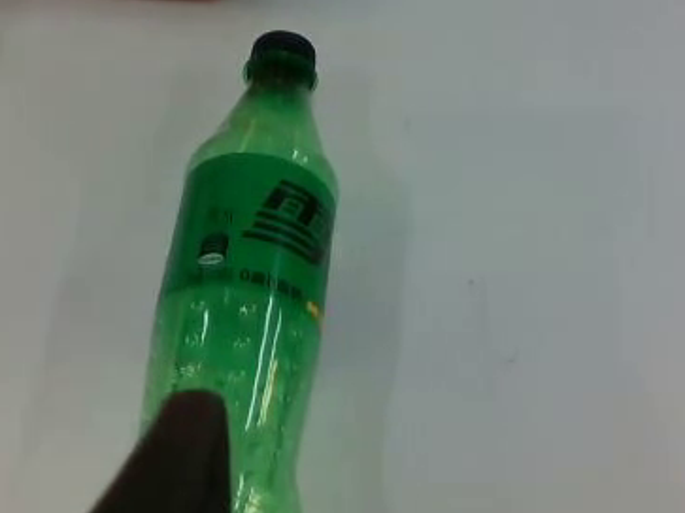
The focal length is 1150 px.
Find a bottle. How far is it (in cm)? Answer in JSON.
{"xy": [246, 280], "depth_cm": 39.2}
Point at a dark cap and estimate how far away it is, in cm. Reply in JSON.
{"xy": [287, 53], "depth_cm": 48.4}
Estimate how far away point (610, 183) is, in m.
0.492
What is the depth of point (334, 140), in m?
0.510
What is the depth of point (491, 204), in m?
0.486
